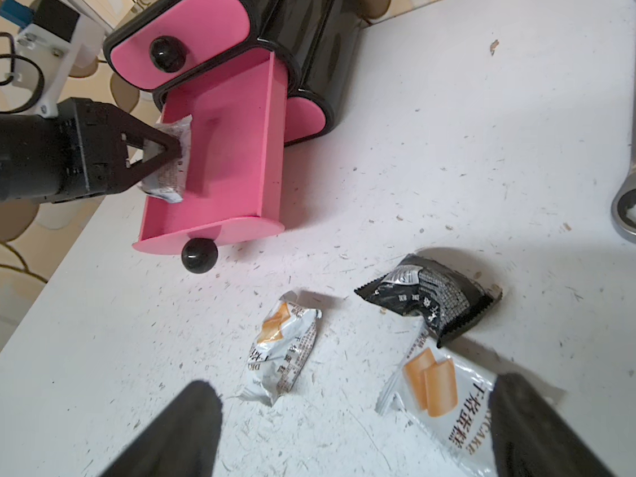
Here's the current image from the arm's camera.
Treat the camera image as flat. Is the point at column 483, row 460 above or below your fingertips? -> The point at column 483, row 460 appears below the fingertips in the camera image.
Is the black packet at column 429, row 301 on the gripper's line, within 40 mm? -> No.
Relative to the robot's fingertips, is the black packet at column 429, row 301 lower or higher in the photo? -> In the photo, the black packet at column 429, row 301 appears higher than the robot's fingertips.
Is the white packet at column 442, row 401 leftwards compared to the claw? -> No.
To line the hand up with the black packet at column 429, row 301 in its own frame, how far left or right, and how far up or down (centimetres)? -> The gripper should go 5.0 cm to the right and 7.6 cm down.
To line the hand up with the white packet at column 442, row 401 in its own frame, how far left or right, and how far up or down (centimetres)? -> To center the white packet at column 442, row 401 on the tool axis, the gripper moves 5.1 cm to the right and 10.1 cm down.
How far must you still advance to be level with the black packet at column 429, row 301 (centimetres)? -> Close to 11.8 cm.
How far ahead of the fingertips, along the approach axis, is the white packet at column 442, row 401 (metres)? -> Still 0.074 m.
